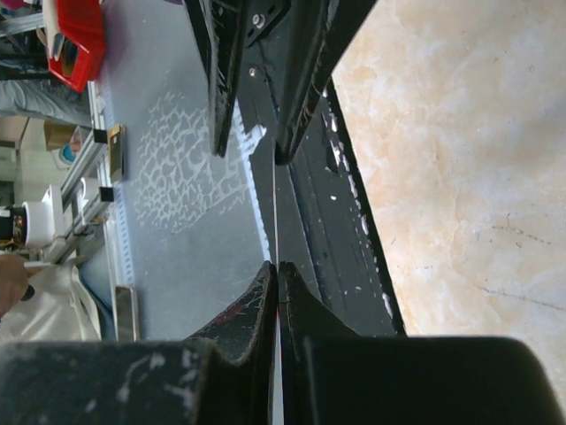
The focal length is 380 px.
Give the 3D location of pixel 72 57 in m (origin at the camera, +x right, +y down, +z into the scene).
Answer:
(-0.411, -0.303, 0.751)

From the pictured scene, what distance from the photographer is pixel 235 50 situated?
0.117 metres

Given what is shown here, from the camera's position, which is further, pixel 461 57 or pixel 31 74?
pixel 31 74

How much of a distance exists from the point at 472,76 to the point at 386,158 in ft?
0.264

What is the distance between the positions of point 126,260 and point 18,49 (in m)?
2.620

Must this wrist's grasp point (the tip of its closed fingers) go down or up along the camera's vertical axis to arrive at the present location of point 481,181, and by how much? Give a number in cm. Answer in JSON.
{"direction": "up", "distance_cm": 4.1}

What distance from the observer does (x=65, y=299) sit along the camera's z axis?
36.22 inches

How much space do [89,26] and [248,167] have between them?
1.797ft

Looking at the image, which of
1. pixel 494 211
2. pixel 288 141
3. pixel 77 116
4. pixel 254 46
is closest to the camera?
pixel 288 141

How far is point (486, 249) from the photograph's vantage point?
23.6 cm

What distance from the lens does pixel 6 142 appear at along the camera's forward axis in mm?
5775

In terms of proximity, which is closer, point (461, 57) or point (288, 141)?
point (288, 141)

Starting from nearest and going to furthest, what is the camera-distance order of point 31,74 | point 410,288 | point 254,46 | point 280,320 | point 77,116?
point 280,320
point 410,288
point 254,46
point 31,74
point 77,116

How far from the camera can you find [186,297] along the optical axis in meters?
0.519

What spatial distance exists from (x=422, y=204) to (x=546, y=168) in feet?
0.260

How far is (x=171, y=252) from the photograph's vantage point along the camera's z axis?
1.803 ft

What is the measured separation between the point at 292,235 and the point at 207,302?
179mm

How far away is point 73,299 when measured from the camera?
3.019 ft

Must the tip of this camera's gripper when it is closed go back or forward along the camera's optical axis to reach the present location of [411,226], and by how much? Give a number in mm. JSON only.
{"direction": "forward", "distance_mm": 127}

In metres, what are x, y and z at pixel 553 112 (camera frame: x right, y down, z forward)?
(0.152, -0.056, 0.210)

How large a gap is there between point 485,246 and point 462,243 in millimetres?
15

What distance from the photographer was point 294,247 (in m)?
0.360

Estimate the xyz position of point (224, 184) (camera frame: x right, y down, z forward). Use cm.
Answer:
(-6.8, -3.2, 44.9)

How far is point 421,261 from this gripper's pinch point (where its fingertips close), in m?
0.157

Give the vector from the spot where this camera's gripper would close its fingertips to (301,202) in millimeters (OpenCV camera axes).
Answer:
(18, -31, 208)

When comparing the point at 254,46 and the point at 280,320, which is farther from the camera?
the point at 254,46

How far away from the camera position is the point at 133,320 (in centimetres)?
64.1
